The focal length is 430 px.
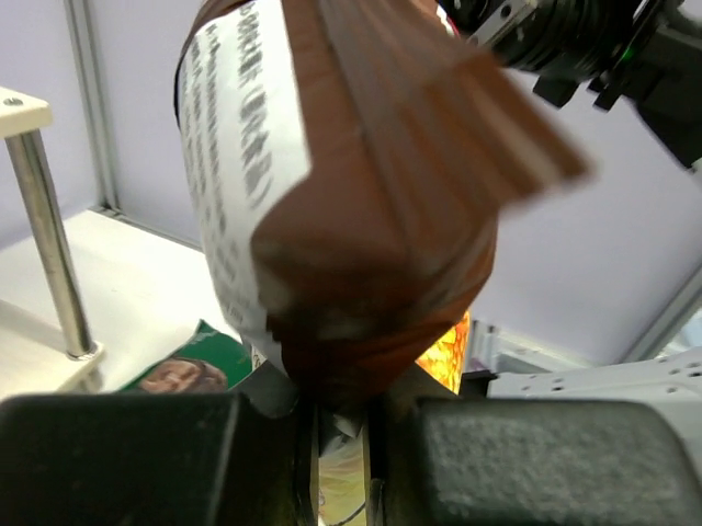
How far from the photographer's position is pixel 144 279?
699 millimetres

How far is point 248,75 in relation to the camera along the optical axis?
69mm

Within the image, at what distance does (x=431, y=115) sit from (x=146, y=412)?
5.0 cm

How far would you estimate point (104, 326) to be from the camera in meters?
0.608

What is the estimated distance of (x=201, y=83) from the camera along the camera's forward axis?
0.075 meters

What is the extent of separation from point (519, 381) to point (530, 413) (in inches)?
17.07

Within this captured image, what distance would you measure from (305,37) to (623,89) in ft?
0.786

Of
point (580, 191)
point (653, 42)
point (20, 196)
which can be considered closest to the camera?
point (653, 42)

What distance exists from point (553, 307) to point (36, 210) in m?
0.705

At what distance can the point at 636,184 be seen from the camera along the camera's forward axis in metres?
0.568

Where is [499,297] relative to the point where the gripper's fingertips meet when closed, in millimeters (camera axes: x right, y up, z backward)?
(253, -33, -579)

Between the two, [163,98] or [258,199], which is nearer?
[258,199]

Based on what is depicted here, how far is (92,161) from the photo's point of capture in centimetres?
82.1

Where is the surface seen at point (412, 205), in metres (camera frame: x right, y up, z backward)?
(0.008, 0.008, -0.057)

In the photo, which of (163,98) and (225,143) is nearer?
(225,143)

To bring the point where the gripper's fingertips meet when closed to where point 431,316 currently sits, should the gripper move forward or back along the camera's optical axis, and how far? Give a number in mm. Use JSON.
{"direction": "back", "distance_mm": 84}

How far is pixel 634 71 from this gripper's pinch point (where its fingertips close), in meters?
0.213

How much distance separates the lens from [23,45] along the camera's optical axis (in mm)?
635

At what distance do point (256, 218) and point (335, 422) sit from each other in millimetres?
51

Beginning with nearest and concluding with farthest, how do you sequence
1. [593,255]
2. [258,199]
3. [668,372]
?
[258,199], [668,372], [593,255]

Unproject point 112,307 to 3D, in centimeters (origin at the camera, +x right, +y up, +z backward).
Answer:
(-36.1, -6.1, -63.7)

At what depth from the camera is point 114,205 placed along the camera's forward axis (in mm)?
888

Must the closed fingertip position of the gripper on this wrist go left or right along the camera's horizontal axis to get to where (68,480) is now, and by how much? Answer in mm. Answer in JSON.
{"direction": "left", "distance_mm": 18}

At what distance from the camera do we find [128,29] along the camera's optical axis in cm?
68.2

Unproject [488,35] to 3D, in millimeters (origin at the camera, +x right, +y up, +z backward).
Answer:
(68, 115, -211)

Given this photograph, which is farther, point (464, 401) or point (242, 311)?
point (242, 311)

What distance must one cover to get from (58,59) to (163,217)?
311 mm
